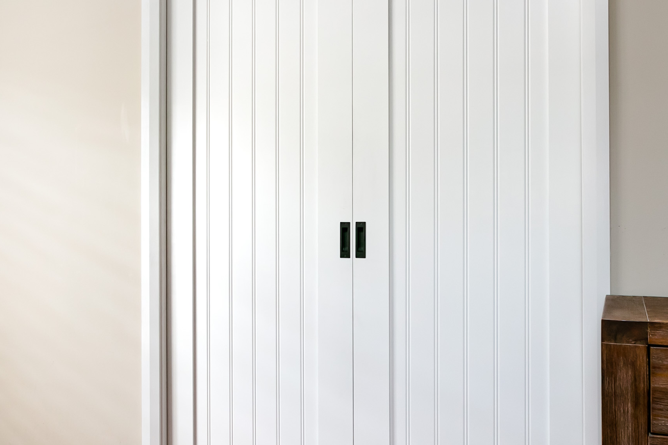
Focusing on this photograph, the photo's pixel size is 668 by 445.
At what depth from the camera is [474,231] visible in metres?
2.00

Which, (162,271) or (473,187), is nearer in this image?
(473,187)

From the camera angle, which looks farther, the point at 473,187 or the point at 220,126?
the point at 220,126

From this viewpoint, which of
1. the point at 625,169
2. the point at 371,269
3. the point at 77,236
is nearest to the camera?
the point at 625,169

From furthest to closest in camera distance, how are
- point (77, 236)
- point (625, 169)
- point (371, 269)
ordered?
1. point (77, 236)
2. point (371, 269)
3. point (625, 169)

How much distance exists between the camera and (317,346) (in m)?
2.24

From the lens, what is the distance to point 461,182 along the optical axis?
2.01 metres

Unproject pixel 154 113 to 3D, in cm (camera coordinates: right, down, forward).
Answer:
(-61, -38, 242)

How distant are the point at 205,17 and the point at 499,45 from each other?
1047 mm

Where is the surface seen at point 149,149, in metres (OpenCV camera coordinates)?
(-0.63, -0.26, 2.42)

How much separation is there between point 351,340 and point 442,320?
30cm

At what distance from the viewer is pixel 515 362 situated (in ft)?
6.42

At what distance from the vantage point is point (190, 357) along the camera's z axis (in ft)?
8.04

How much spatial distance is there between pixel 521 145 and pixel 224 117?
1.02m

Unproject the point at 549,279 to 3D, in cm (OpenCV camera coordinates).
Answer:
(61, 16, 190)

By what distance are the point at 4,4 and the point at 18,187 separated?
2.36 ft

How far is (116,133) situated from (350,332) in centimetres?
111

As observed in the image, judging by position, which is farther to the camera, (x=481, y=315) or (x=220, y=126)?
(x=220, y=126)

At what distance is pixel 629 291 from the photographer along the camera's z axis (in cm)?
179

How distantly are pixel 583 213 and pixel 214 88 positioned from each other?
4.24 feet

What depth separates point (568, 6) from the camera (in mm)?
1841

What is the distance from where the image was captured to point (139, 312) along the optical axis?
2498 millimetres

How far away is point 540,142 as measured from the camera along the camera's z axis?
1.90 meters
